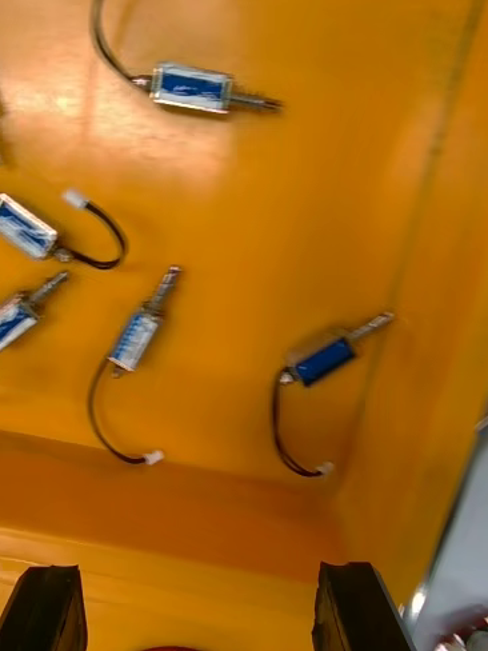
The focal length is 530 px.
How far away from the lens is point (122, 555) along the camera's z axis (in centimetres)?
21.0

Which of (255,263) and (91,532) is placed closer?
(91,532)

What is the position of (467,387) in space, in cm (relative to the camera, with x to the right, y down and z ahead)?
(7.9, 2.2, 19.2)

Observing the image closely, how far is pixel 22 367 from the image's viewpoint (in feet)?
0.838

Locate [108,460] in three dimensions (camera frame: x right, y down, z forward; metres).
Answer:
(-0.070, 0.070, 0.264)

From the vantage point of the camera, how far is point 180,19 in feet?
0.713

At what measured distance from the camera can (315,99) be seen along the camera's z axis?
227mm

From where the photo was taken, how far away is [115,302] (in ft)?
0.812

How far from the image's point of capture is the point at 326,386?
0.260 meters

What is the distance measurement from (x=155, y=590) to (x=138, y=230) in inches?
6.19

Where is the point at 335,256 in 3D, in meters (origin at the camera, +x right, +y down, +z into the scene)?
(0.041, -0.031, 0.244)

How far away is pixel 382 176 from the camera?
0.773 ft

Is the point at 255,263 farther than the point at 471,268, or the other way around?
the point at 255,263

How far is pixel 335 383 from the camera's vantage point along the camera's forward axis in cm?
26.0

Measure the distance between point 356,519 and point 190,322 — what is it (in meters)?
0.121

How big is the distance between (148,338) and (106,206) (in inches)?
2.49

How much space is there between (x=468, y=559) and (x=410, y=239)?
0.578 feet

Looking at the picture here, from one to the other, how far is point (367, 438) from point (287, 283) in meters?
0.083

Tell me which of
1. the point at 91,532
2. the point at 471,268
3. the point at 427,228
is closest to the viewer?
the point at 471,268

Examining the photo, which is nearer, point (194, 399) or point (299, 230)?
point (299, 230)

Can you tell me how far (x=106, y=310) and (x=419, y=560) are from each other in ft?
0.568

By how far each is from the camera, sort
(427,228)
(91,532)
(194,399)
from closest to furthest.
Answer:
(91,532) < (427,228) < (194,399)

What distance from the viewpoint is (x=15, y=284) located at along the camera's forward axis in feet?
0.801
